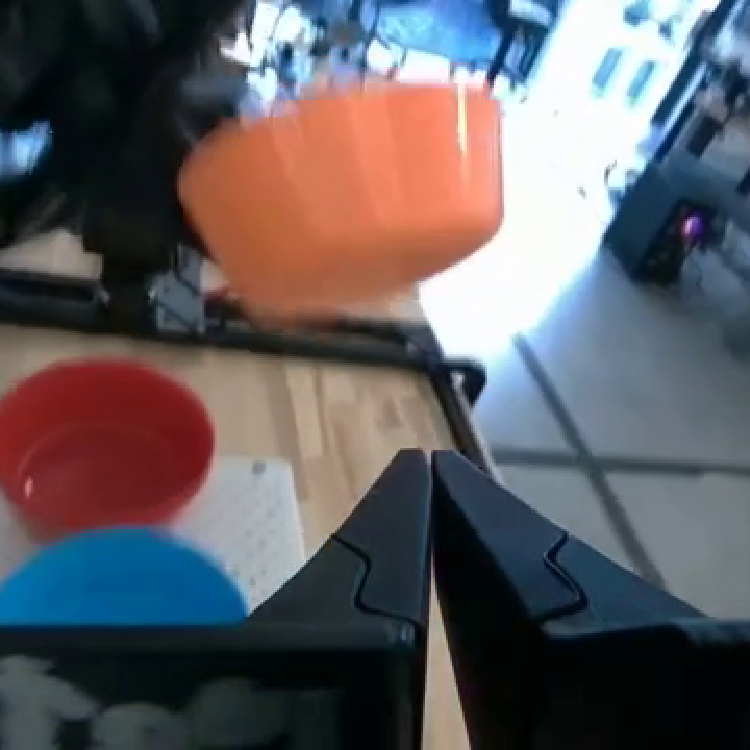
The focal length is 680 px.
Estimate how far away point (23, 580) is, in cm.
31.1
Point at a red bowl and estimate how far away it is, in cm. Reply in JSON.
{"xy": [98, 436], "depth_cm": 42.3}
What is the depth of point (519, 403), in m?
2.380
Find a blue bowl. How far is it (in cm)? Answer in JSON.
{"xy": [117, 576], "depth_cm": 34.5}
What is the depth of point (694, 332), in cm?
334.5
